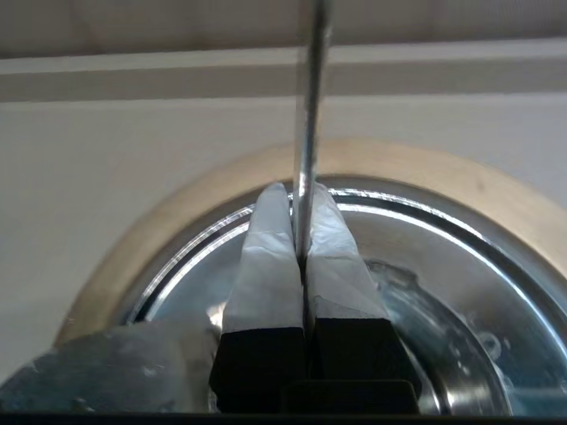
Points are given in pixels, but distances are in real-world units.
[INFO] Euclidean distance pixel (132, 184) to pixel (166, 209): 4 cm
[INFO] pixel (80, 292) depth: 21 cm
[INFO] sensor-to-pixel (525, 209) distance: 21 cm
